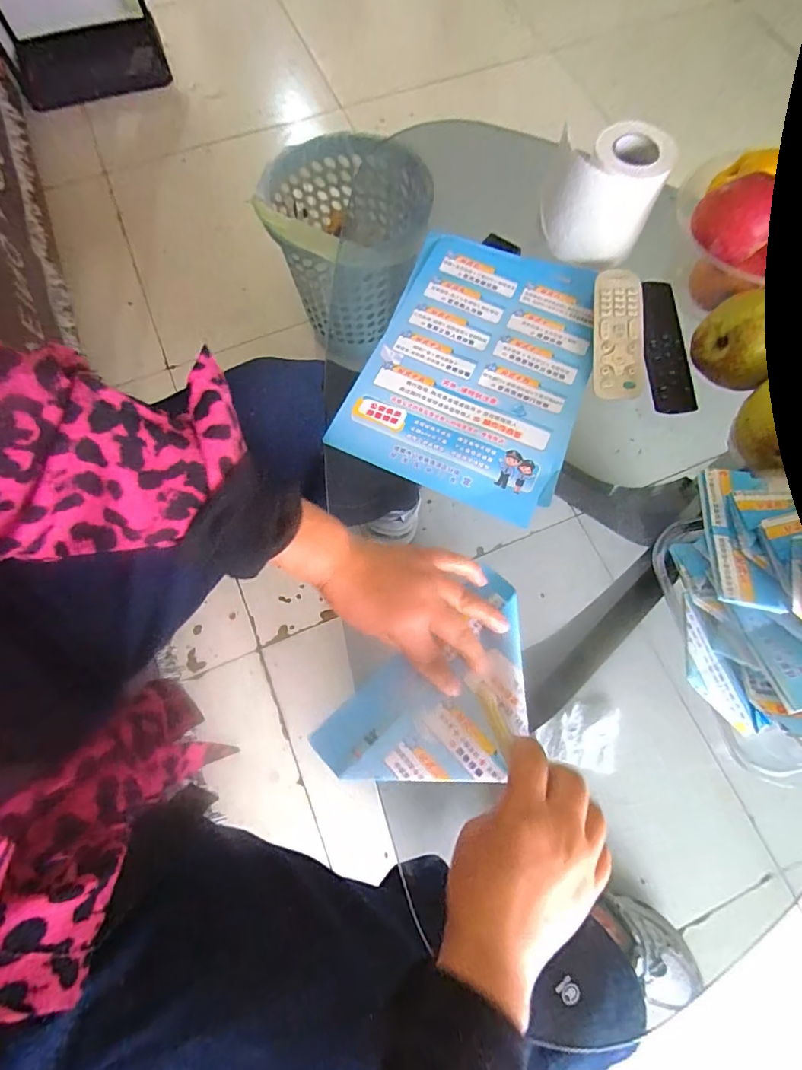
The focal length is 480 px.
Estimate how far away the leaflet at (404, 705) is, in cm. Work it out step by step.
Edges: (327, 766), (516, 593)
Actual span across the line of sight ≈ 20.6 cm
Span in the image = √((516 − 327)² + (766 − 593)²) = 256 px
Distance from the camera = focal length × actual span ÷ span in the image = 480 × 20.6 ÷ 256 = 38.6 cm
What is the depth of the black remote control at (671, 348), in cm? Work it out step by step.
Edges: (651, 281), (677, 415)
Actual span across the line of sight ≈ 13.2 cm
Span in the image = √((677 − 651)² + (415 − 281)²) = 136 px
Distance from the camera = focal length × actual span ÷ span in the image = 480 × 13.2 ÷ 136 = 46.6 cm
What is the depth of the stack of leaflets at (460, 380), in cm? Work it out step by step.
Edges: (466, 238), (466, 506)
Actual span across the line of sight ≈ 26.7 cm
Span in the image = 506 − 238 = 268 px
Distance from the camera = focal length × actual span ÷ span in the image = 480 × 26.7 ÷ 268 = 47.8 cm
